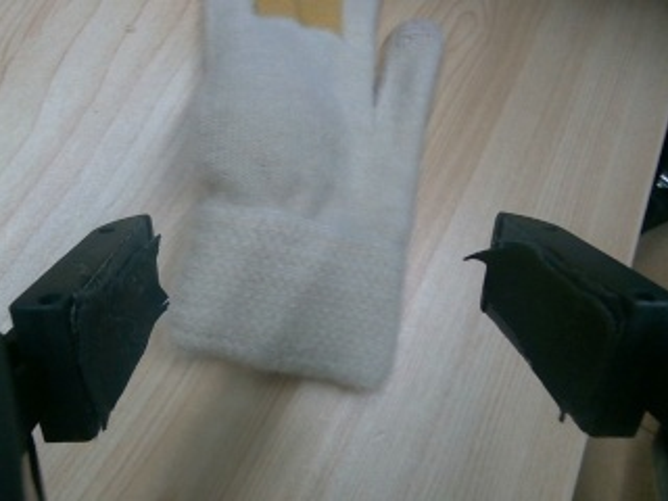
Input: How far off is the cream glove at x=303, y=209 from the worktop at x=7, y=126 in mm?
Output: 109 millimeters
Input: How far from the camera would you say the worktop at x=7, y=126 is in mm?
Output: 149 millimeters
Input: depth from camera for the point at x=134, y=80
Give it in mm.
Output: 169 millimeters
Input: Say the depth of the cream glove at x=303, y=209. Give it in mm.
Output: 164 millimeters
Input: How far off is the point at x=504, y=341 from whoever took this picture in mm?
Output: 182 millimeters
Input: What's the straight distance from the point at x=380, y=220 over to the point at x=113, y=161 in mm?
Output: 103 millimeters
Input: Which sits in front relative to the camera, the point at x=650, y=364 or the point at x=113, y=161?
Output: the point at x=650, y=364
